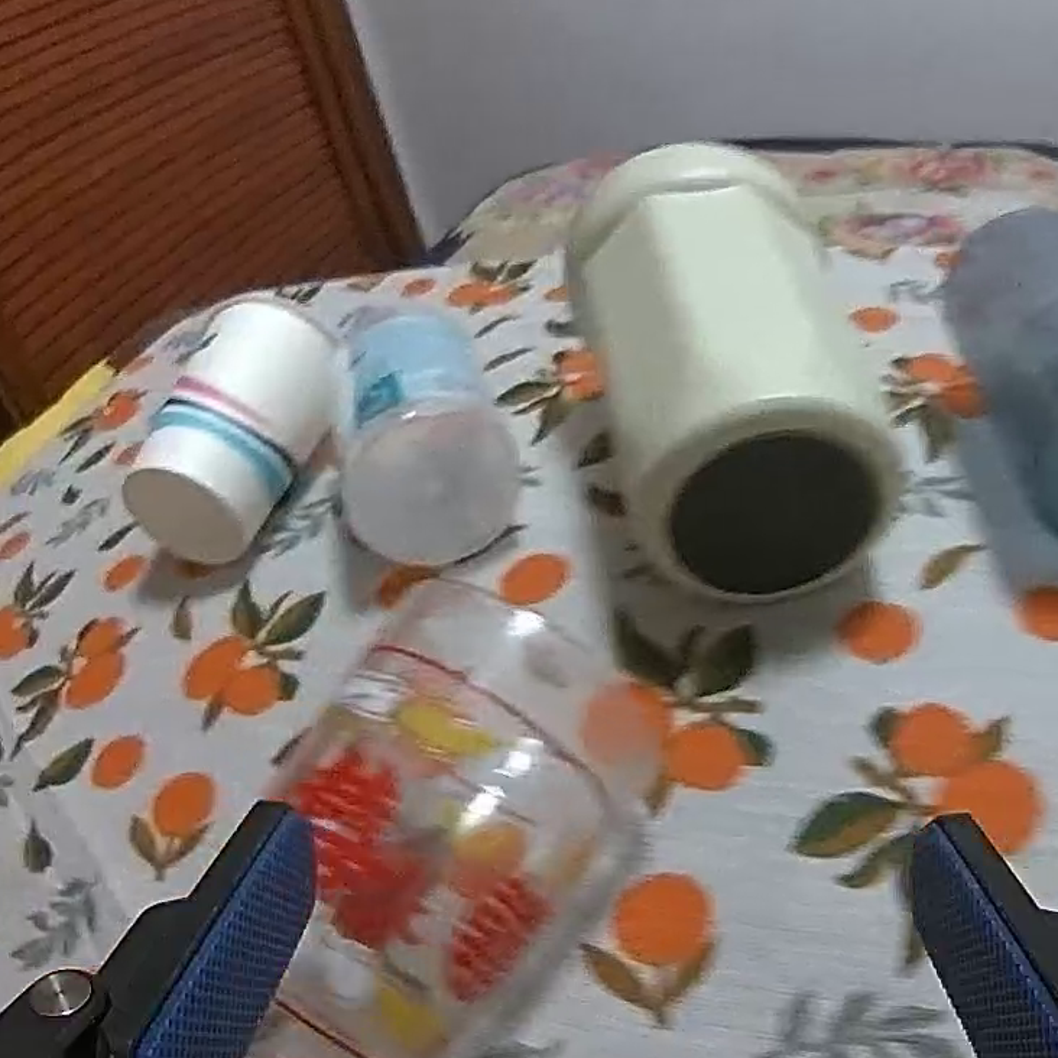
If this image were rotated 180 degrees, on which side of the white striped paper cup at (x=230, y=450) would the cream tumbler at (x=732, y=385) be, left or right?
left
Is pulling the white striped paper cup at (x=230, y=450) to the right in the photo a way to move it away from the cream tumbler at (x=732, y=385)?
no
